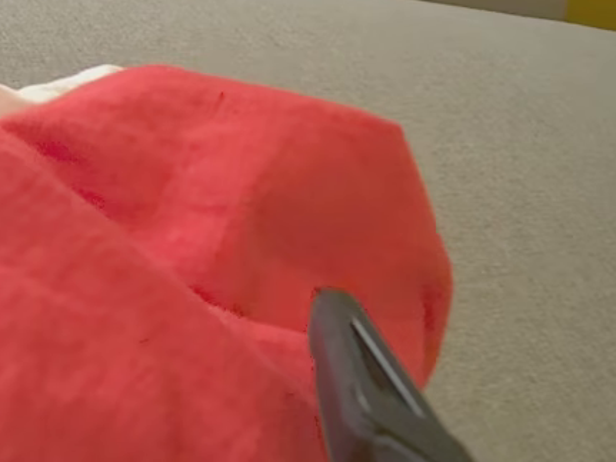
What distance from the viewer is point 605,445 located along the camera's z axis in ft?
0.85

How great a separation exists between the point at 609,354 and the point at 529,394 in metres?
0.06

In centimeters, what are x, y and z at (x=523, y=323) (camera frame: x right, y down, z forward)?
(7.6, 3.4, 28.1)

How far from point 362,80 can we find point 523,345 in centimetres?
15.1

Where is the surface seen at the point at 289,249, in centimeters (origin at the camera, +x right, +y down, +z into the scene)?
(-0.4, 0.4, 14.2)

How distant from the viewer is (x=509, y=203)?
336 millimetres

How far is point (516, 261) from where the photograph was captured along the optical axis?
0.31m

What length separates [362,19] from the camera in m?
0.42

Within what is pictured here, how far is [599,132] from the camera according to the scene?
444 millimetres

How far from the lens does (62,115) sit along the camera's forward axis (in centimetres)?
13.4

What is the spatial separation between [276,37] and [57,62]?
127 millimetres

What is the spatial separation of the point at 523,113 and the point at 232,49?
17.4 cm

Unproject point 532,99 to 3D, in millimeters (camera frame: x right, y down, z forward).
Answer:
(125, -75, 435)

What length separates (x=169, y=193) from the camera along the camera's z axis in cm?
13.9

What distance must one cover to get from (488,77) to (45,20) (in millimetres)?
257

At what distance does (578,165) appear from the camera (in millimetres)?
399

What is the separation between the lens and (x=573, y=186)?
379 millimetres
